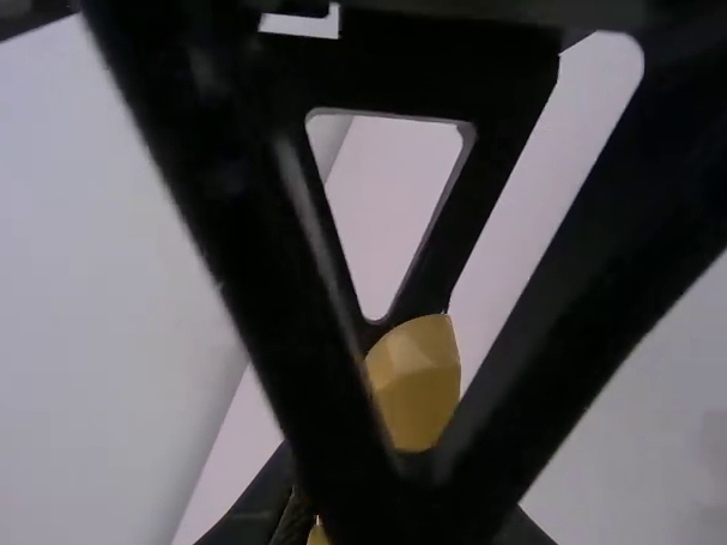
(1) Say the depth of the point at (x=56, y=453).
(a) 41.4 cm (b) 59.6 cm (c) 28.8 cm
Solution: (a) 41.4 cm
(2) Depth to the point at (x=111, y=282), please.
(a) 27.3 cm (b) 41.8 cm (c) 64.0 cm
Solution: (b) 41.8 cm
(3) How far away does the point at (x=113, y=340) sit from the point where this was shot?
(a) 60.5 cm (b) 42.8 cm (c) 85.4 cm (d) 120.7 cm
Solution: (b) 42.8 cm
